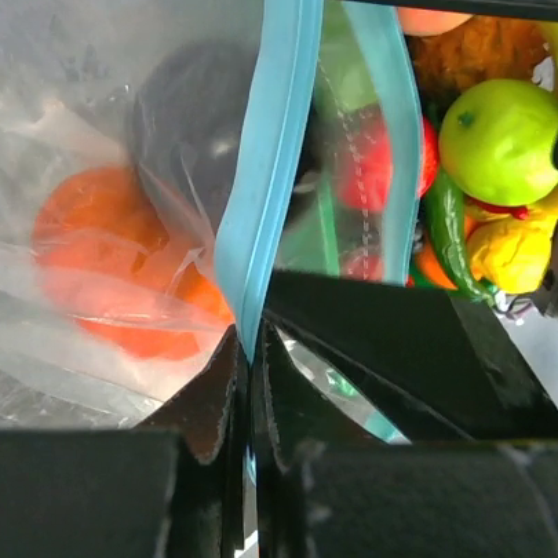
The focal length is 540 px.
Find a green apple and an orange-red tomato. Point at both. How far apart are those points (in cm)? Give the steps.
Green apple: at (499, 132), depth ≈ 31.8 cm
Orange-red tomato: at (119, 273), depth ≈ 29.2 cm
Gap across the image ≈ 23.3 cm
Depth gap = 31.8 − 29.2 = 2.6 cm
Total distance = √(gap across the image² + depth gap²) = √(23.3² + 2.6²) = 23.4 cm
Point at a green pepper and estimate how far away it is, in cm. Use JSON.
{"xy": [444, 200], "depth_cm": 40.4}
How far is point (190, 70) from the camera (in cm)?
28.7
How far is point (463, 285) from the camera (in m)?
0.429
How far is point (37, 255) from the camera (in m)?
0.276
